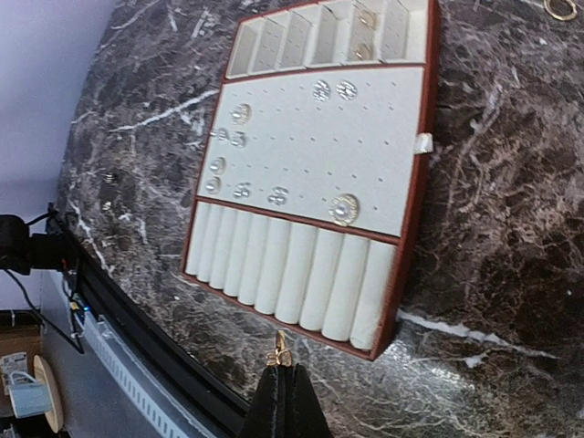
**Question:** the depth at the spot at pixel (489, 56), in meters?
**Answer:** 0.134 meters

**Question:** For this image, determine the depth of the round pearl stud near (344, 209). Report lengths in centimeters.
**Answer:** 15.3 centimeters

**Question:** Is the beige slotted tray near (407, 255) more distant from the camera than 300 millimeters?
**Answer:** No

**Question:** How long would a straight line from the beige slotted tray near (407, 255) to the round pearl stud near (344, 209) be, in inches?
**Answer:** 1.5 inches

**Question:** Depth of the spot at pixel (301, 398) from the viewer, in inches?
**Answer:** 2.8 inches

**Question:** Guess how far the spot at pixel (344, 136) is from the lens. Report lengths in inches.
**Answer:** 6.3 inches

